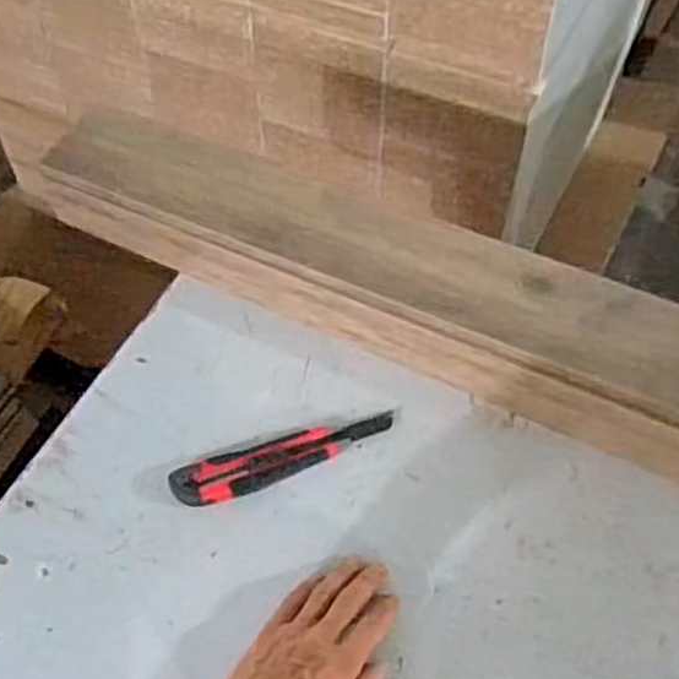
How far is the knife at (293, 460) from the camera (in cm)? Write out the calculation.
Edge pixels: (171, 492), (392, 428)
Actual span across the line of sight ≈ 18.8 cm
Span in the image = √((392 − 171)² + (492 − 428)²) = 230 px
Focal length ≈ 860 px
Distance from the camera = focal length × actual span ÷ span in the image = 860 × 18.8 ÷ 230 = 70.3 cm
